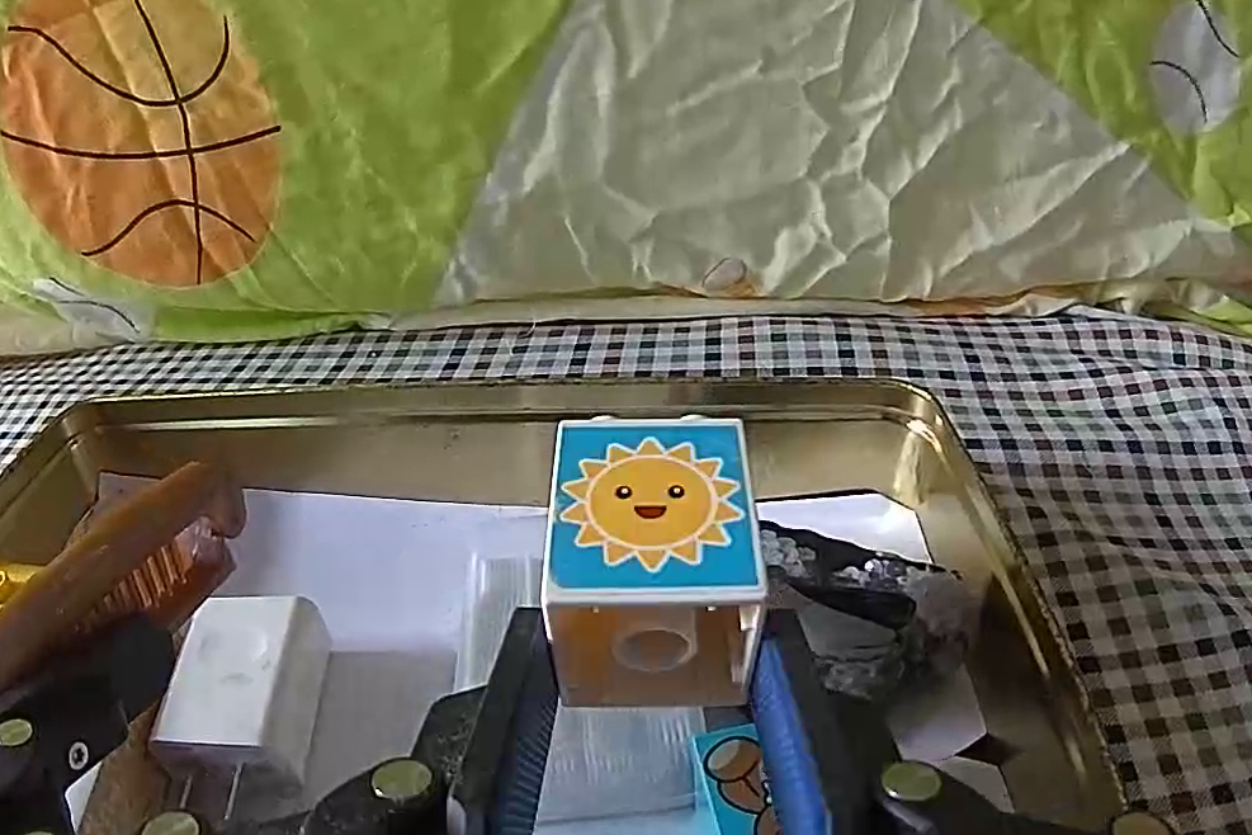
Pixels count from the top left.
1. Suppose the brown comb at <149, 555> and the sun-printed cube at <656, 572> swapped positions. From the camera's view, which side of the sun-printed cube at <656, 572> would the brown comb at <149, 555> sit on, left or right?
right
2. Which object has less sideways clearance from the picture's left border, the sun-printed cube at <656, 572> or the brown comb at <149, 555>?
the brown comb
